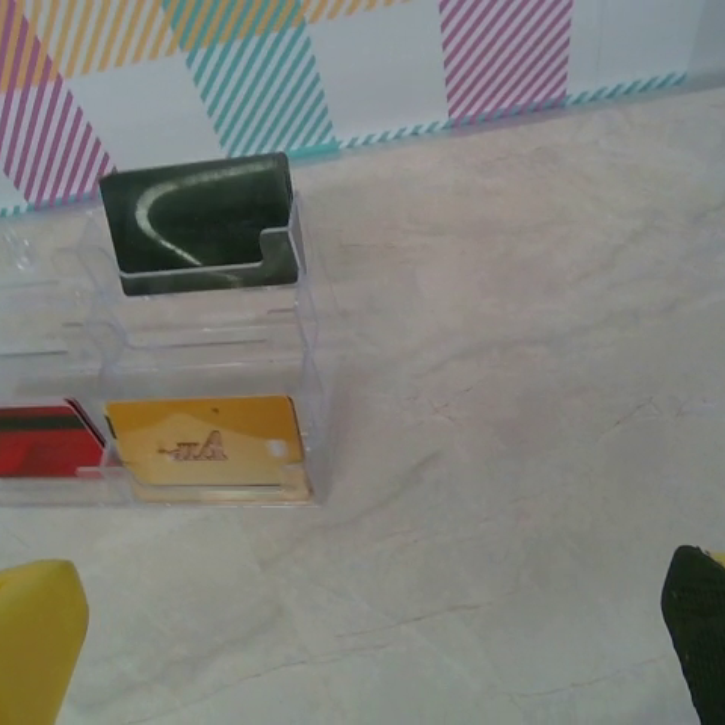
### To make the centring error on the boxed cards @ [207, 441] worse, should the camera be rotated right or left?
right

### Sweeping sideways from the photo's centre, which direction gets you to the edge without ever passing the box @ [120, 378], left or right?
right

